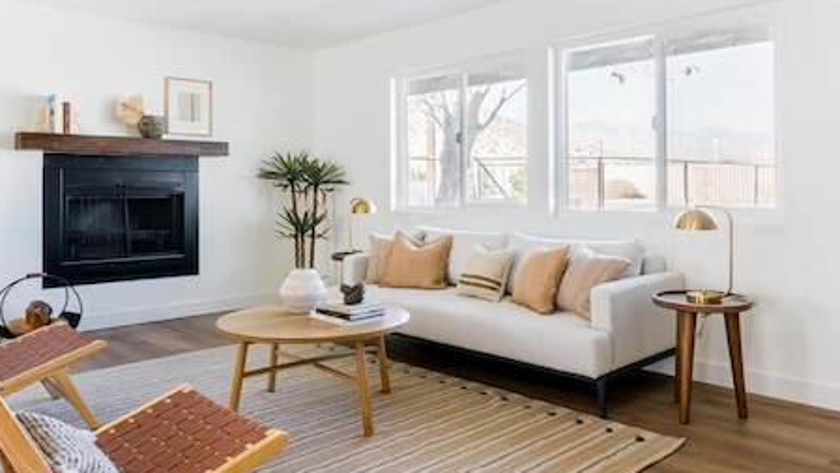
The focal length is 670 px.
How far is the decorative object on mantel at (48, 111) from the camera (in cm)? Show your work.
Opposite edges: (49, 93), (44, 132)
Actual size ≈ 29.4 cm
Size in the image = sqrt((49 - 44)^2 + (132 - 93)^2) = 39 px
Depth = focal length * actual size / size in the image = 670 * 29.4 / 39 = 505.1 cm
